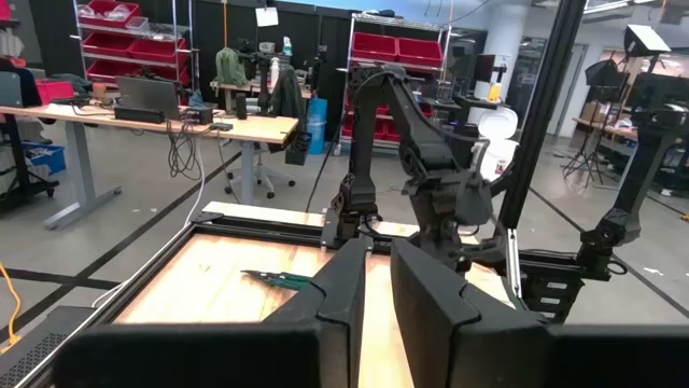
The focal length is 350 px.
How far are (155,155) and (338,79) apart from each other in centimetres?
253.4

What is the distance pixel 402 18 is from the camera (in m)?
4.663

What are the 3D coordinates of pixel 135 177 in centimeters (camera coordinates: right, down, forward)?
(-204.7, -19.4, 333.8)

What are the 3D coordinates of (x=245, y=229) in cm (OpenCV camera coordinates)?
(-24.9, 7.7, 85.5)

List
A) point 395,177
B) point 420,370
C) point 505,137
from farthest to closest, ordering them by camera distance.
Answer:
point 395,177
point 505,137
point 420,370

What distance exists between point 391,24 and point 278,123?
2.978 metres

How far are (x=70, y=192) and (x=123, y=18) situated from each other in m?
2.823

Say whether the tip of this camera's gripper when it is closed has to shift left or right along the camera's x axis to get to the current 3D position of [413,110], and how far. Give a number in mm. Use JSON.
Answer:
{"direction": "right", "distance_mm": 105}

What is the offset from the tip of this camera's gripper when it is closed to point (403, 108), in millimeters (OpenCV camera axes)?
(86, -172, 490)

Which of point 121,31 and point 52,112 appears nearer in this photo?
point 52,112

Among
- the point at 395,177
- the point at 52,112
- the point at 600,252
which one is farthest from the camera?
the point at 395,177

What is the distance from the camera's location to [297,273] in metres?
0.732

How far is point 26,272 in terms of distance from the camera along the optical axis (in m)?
1.912

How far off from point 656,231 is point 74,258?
4974 mm

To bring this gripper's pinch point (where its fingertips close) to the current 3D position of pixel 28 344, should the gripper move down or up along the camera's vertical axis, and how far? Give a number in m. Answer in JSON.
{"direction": "down", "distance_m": 0.215}

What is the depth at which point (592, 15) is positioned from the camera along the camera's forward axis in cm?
458.6

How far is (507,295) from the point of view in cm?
74.3

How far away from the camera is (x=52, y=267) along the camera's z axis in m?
1.978

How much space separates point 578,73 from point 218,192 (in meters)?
5.010

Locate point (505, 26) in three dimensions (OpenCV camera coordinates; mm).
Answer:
(2027, -2192, 4434)

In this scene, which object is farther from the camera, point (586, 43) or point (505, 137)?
point (586, 43)

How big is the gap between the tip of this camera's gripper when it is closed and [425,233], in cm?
46.0

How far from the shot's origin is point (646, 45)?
3.773 meters

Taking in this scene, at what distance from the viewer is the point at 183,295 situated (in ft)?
2.057

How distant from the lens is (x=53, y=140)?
3182 mm

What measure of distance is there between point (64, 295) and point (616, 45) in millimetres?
6266

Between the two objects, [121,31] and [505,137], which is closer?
[505,137]
